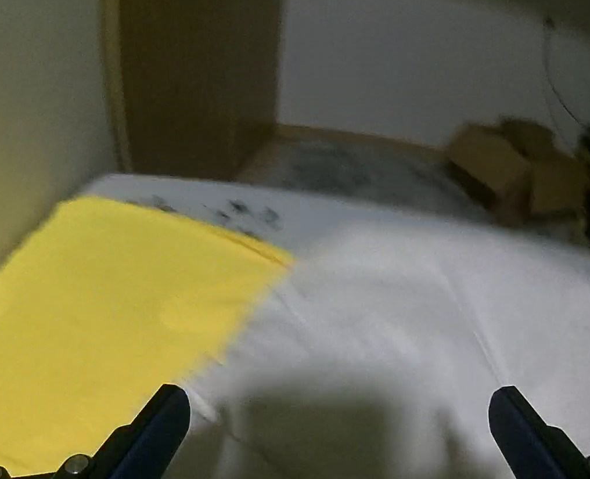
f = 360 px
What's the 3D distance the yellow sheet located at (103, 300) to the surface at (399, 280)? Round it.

approximately 29 centimetres

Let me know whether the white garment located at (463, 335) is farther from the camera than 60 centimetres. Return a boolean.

false

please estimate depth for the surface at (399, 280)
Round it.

approximately 30 centimetres

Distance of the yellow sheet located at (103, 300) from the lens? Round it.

approximately 32 centimetres

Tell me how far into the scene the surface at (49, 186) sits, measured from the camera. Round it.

approximately 42 centimetres

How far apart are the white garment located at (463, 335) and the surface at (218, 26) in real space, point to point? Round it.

approximately 96 centimetres

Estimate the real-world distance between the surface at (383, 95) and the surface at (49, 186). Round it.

approximately 142 centimetres

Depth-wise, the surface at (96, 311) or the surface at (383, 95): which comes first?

the surface at (96, 311)

